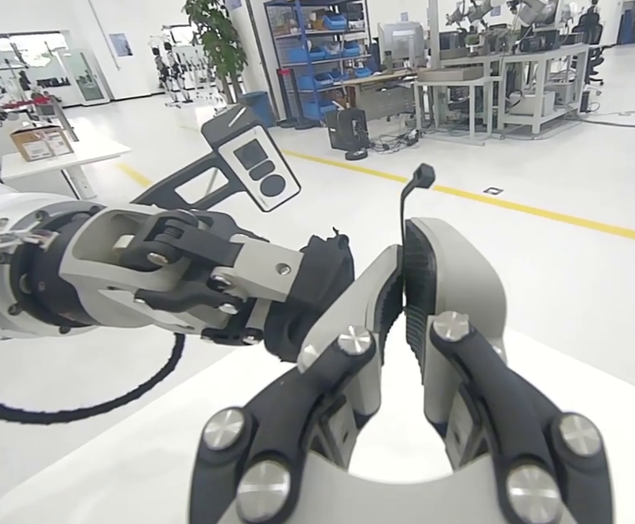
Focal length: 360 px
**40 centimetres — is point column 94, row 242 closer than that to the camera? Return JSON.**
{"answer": true}

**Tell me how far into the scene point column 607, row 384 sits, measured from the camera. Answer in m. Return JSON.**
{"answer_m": 0.381}

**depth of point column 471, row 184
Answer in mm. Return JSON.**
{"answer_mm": 2611}

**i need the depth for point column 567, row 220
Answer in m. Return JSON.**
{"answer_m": 1.880}

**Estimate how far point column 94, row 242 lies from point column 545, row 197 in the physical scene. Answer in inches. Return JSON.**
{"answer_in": 104.5}

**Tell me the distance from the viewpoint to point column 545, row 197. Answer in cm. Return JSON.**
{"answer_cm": 217.2}

